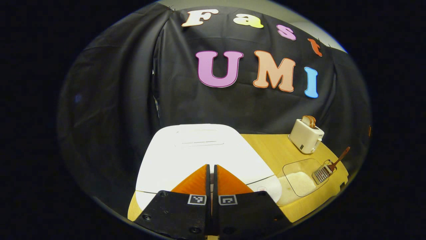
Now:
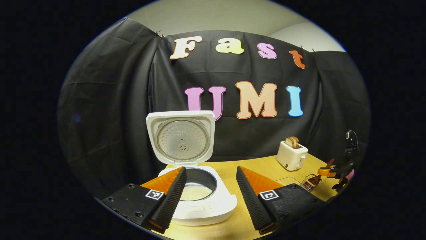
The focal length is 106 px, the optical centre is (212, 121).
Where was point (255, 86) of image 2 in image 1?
[274, 58]
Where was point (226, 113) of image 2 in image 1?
[241, 80]
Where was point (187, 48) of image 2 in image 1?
[201, 18]
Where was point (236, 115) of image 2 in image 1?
[252, 82]
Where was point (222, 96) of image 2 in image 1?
[238, 61]
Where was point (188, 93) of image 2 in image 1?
[199, 56]
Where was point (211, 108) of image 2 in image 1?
[225, 72]
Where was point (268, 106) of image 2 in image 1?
[286, 80]
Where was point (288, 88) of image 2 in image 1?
[306, 68]
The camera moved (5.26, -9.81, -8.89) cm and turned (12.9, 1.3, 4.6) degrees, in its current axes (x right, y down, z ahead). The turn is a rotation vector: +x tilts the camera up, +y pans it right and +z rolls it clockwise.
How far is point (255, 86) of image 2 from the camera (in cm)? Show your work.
In image 1: (274, 58)
Lens distortion: too large to triangulate
Estimated depth ~ 70.1 cm
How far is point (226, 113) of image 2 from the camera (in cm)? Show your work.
In image 1: (241, 80)
Lens distortion: too large to triangulate
Estimated depth ~ 76.2 cm
